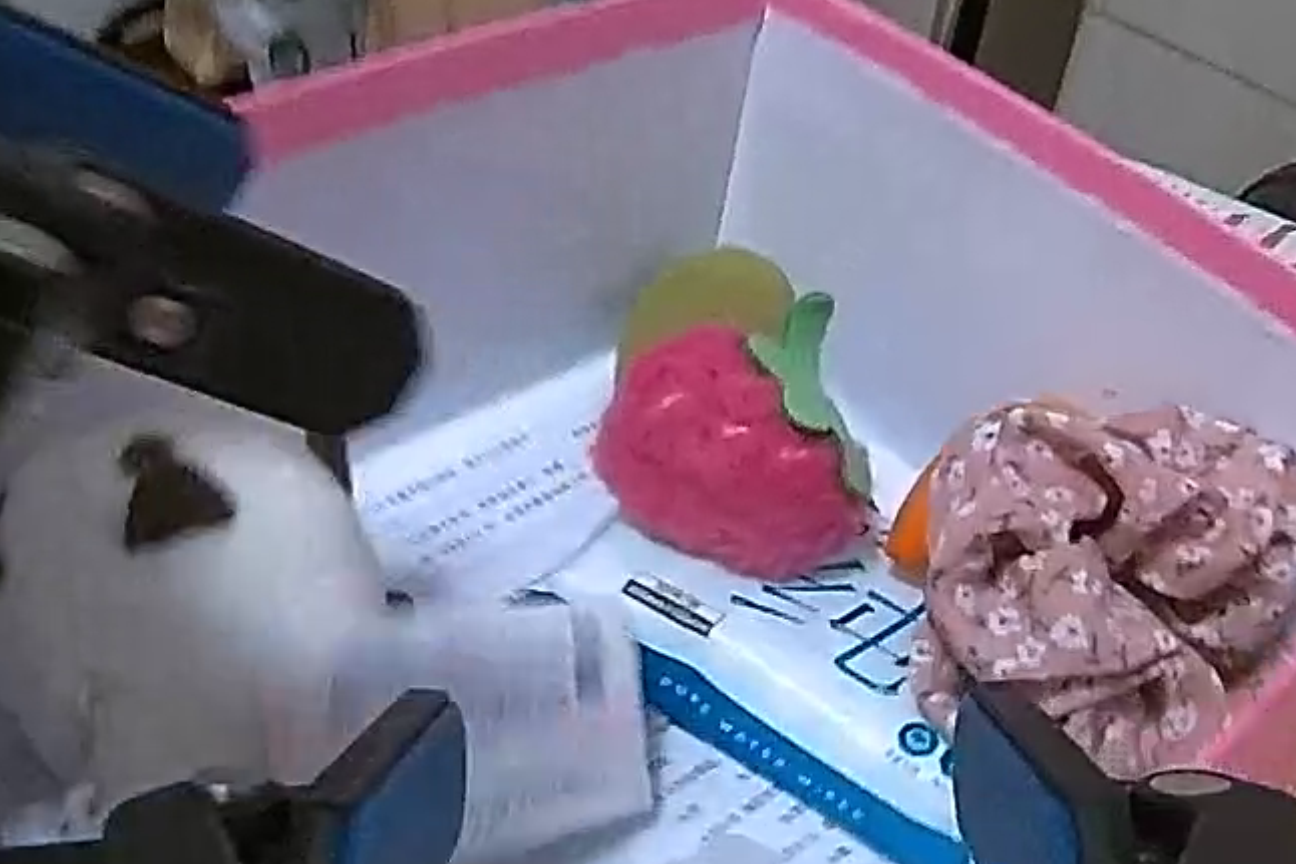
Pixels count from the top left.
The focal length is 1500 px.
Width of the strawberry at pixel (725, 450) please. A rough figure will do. Roughly 0.05m.
